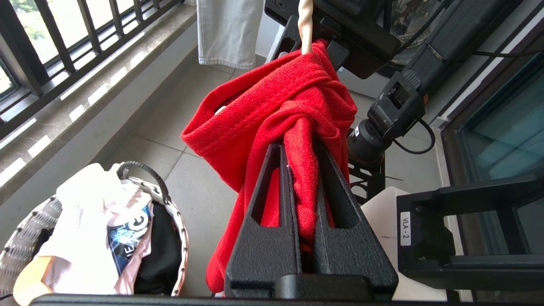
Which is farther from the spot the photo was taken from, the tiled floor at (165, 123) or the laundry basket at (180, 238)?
the tiled floor

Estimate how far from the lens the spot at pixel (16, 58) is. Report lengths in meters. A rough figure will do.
approximately 0.70 meters

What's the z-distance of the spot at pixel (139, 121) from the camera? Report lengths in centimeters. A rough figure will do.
approximately 116 centimeters

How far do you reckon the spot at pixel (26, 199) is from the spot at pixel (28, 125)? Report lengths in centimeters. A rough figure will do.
approximately 21 centimeters

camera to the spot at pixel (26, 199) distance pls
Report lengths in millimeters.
approximately 746 millimeters

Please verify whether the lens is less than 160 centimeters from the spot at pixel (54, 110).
yes

